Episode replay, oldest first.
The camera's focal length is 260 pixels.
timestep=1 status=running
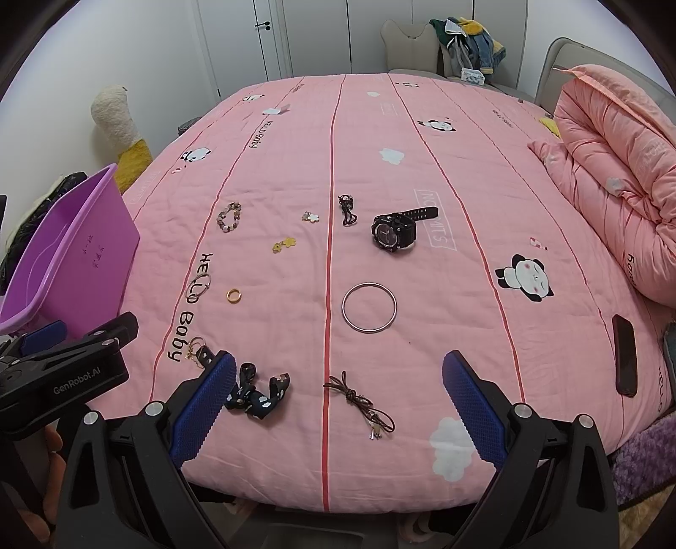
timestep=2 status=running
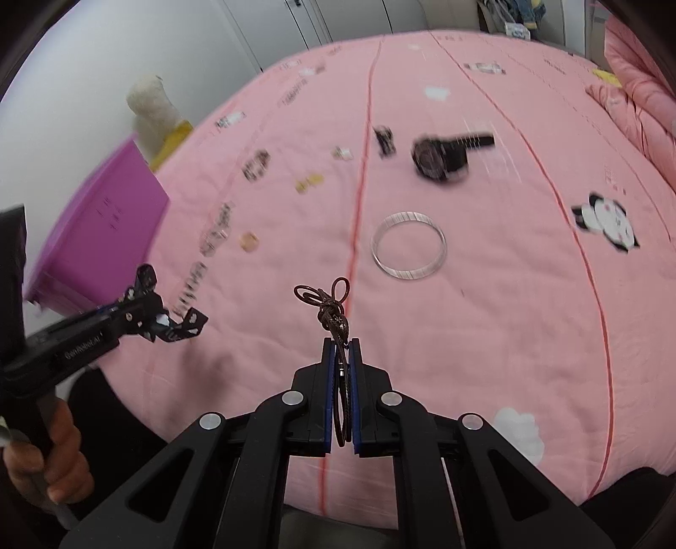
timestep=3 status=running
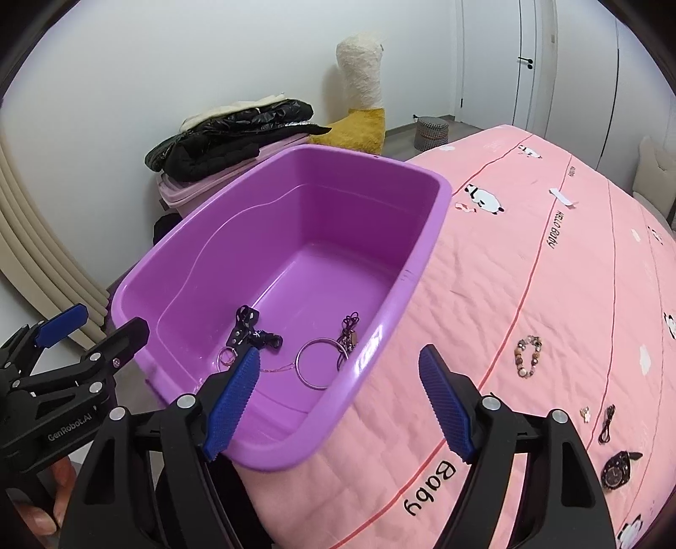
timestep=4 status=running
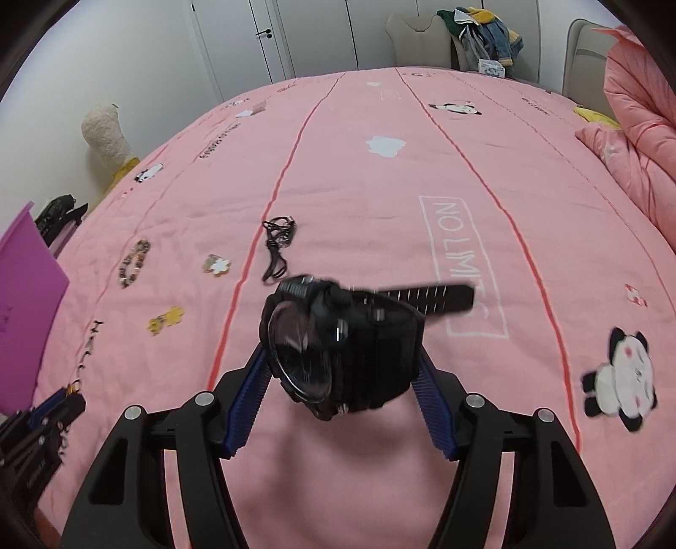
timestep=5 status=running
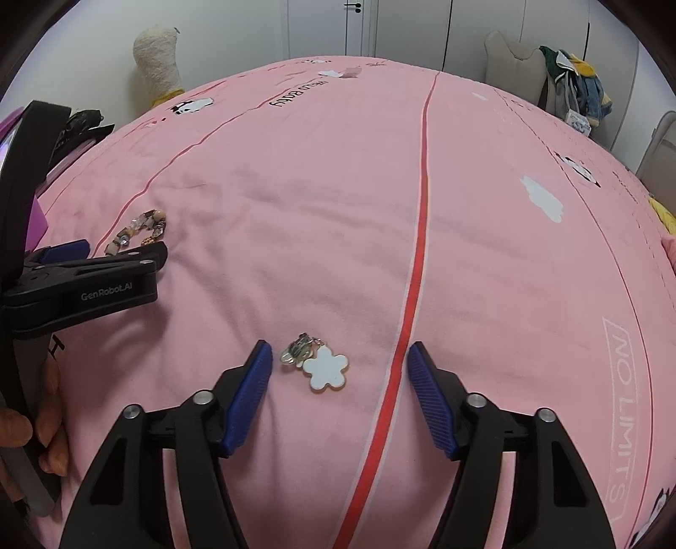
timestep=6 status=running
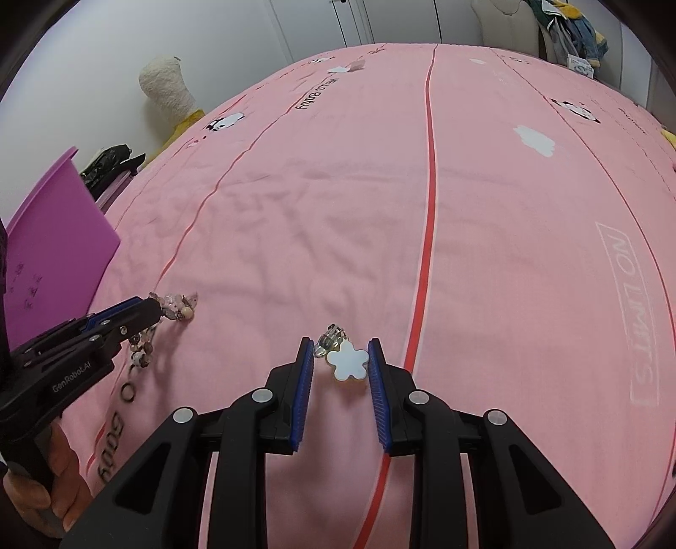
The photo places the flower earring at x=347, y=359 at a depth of 113 mm.
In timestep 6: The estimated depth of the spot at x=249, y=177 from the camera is 273 mm.
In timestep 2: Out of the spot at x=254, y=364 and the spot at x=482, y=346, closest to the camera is the spot at x=482, y=346.
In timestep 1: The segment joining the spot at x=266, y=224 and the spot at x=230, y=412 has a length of 314 mm.
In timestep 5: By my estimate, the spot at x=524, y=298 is 129 mm from the camera.
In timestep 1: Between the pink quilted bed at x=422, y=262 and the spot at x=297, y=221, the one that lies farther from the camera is the spot at x=297, y=221.
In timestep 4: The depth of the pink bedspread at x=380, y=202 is 247 mm.
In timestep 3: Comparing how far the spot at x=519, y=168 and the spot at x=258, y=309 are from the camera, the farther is the spot at x=519, y=168.
